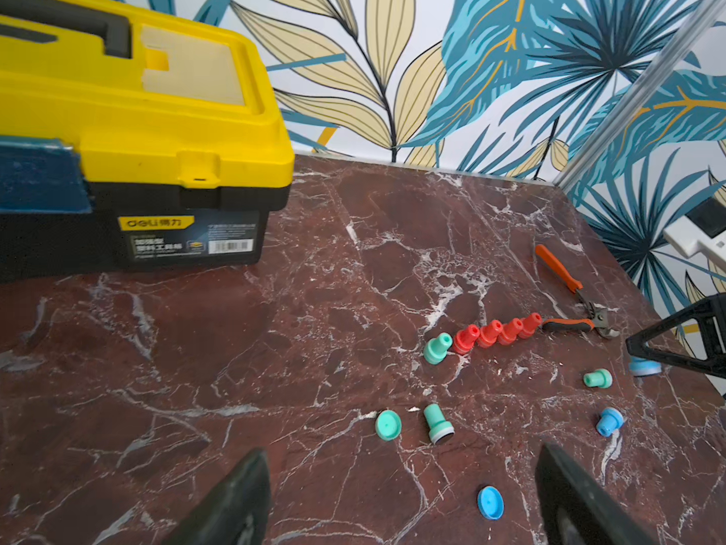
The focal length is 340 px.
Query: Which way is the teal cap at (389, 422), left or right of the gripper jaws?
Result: Left.
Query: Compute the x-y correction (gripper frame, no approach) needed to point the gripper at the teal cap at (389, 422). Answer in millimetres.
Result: 15 millimeters to the left, then 211 millimeters down.
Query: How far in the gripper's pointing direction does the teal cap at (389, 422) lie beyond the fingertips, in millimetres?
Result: 187 millimeters.
